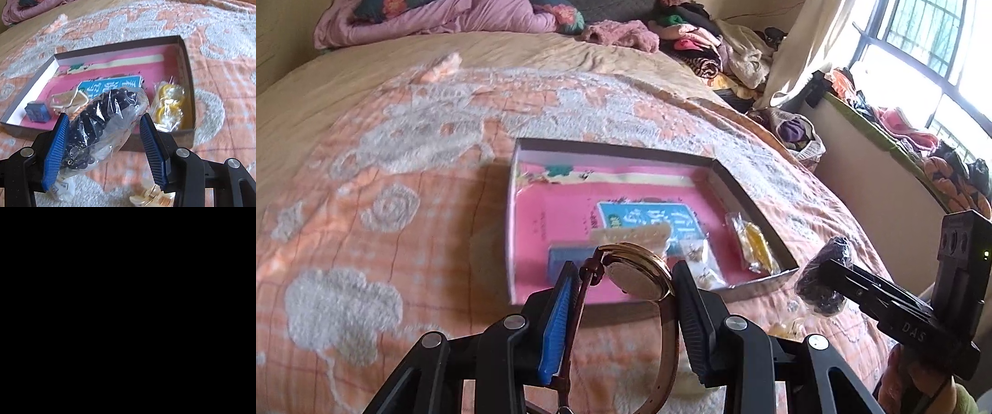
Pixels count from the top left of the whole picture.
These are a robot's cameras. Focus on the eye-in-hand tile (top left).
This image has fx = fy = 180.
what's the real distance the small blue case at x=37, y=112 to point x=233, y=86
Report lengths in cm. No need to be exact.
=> 32 centimeters.
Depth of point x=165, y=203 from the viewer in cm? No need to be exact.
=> 16 centimeters.
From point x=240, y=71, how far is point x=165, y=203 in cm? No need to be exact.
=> 24 centimeters.
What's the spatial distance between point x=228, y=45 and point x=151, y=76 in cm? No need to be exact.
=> 18 centimeters.
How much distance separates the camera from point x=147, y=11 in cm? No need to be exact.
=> 59 centimeters.
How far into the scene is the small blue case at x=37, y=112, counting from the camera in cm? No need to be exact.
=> 28 centimeters.
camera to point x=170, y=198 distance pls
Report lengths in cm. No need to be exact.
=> 16 centimeters.
